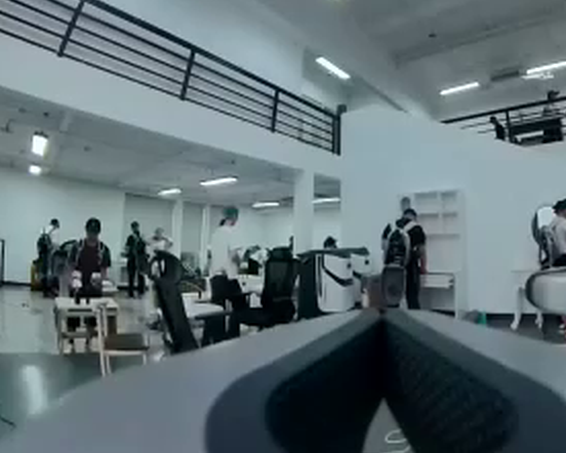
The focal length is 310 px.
Would you say point column 218, row 121 or point column 505, row 29 is farther from the camera?
(1) point column 505, row 29
(2) point column 218, row 121
Answer:
(1) point column 505, row 29
Which is further into the scene, point column 519, row 165 or point column 296, row 175?
(1) point column 296, row 175
(2) point column 519, row 165
Answer:
(1) point column 296, row 175
farther from camera: point column 312, row 259 or point column 562, row 70?
(1) point column 312, row 259
(2) point column 562, row 70
Answer:
(2) point column 562, row 70
How far into the scene is point column 466, row 80, counting from the camera?
(1) 3.33 m
(2) 4.89 m
(3) 7.19 m
Answer:
(3) 7.19 m
